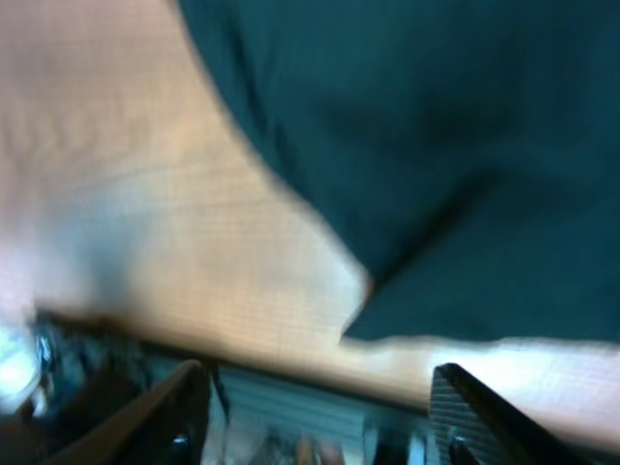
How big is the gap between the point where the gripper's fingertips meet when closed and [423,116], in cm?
15.0

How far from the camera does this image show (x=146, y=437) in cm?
6.4

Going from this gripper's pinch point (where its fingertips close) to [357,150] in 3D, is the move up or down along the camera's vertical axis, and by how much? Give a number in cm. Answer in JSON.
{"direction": "up", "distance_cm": 7.8}

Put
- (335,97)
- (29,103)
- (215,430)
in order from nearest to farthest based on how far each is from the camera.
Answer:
(335,97) → (29,103) → (215,430)

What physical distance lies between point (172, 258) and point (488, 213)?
232 millimetres

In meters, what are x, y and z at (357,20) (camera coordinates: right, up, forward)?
(0.022, 0.098, 0.191)

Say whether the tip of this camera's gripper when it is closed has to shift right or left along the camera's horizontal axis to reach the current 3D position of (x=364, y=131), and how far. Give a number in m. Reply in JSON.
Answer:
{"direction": "right", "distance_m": 0.027}

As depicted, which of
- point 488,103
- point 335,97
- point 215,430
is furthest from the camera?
point 215,430

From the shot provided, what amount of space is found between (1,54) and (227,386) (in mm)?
299

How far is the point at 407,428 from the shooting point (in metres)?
0.30

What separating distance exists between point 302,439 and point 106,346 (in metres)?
0.20

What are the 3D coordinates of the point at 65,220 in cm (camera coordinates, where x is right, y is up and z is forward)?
(-20.7, 1.0, 35.7)

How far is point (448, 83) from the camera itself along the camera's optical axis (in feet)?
0.62

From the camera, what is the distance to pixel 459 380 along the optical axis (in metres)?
0.08

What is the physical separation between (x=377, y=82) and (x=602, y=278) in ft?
0.49

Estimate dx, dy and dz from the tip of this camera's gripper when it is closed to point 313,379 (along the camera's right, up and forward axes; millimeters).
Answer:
(1, -82, 239)

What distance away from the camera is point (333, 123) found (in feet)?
0.73

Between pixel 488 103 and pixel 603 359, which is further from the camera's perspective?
pixel 603 359

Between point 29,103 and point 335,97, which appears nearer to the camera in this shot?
point 335,97

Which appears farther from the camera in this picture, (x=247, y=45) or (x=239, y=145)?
(x=239, y=145)

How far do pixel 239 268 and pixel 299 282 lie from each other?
4.7 cm

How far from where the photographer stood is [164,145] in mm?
274

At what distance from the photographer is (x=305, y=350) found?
0.32 meters

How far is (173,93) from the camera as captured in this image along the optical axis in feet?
0.83

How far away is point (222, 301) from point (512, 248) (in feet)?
0.70

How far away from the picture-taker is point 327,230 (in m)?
0.26

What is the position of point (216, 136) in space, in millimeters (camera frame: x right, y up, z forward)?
(-57, 58, 255)
